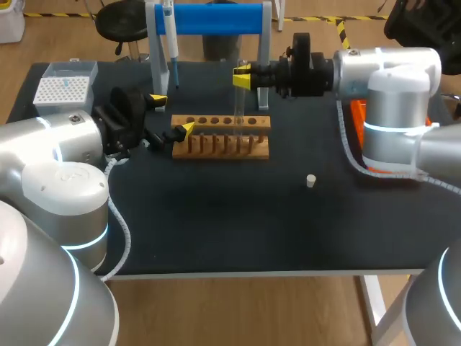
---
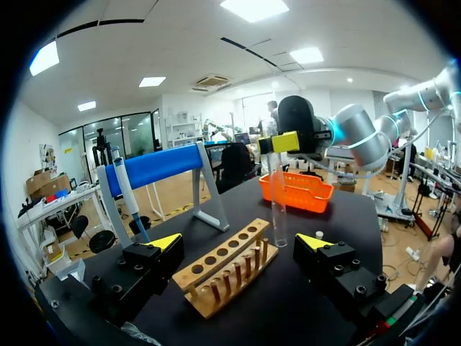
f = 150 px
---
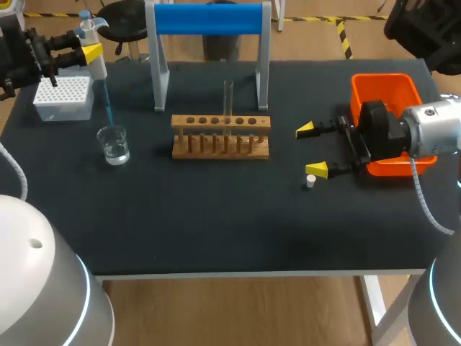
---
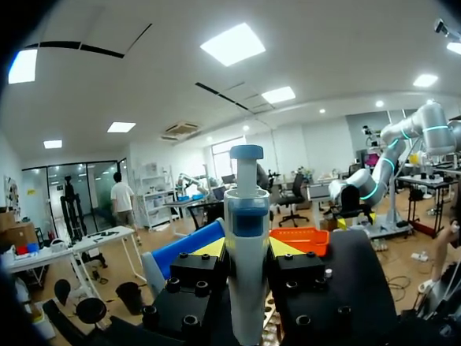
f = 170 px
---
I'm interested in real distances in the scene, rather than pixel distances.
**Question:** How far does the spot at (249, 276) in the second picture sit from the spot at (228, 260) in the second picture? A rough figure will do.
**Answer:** 75 mm

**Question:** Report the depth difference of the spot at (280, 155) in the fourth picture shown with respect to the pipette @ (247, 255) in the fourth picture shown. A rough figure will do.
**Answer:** 5314 mm

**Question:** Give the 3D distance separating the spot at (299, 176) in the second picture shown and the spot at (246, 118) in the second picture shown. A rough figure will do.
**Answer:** 5809 mm

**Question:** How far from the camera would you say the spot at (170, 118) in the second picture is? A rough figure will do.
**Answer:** 4180 mm

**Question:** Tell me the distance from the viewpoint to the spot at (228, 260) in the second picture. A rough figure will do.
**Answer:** 252 mm

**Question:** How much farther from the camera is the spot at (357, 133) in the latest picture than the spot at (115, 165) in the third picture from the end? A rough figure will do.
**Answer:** 3902 mm

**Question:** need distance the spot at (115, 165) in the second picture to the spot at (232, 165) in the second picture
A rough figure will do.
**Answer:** 1272 mm

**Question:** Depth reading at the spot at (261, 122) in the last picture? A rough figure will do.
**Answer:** 4652 mm

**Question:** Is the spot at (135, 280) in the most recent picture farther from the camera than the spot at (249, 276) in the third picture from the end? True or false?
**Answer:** True

